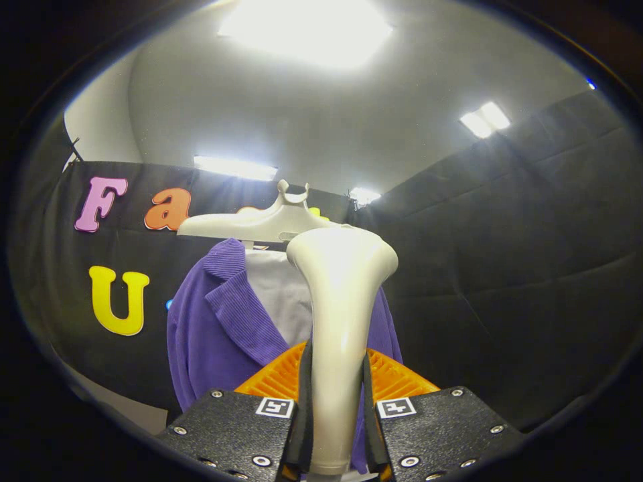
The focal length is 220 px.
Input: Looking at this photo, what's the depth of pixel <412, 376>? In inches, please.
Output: About 3.3 in
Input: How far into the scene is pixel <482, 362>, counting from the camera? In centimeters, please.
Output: About 41.7 cm
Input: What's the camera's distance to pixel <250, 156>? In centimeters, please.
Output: About 244.5 cm
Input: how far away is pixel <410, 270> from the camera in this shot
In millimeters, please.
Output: About 808 mm
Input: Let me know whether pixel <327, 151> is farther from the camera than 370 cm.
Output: No
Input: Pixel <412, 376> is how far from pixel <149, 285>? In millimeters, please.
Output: About 910 mm
